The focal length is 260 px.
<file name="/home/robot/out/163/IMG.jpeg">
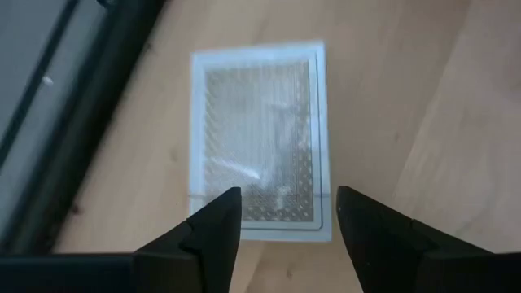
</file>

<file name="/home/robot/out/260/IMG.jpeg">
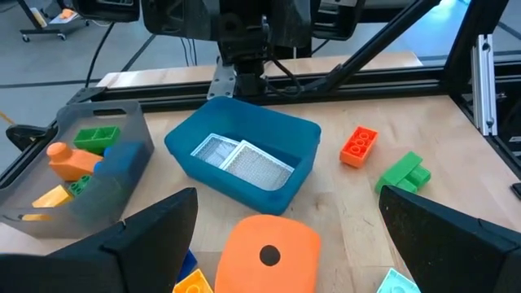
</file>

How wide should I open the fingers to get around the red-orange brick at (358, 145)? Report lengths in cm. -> 3.7 cm
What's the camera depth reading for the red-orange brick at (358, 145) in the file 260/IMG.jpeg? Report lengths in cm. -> 37.5 cm
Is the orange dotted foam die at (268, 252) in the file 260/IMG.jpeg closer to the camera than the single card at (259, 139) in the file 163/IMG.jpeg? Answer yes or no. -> No
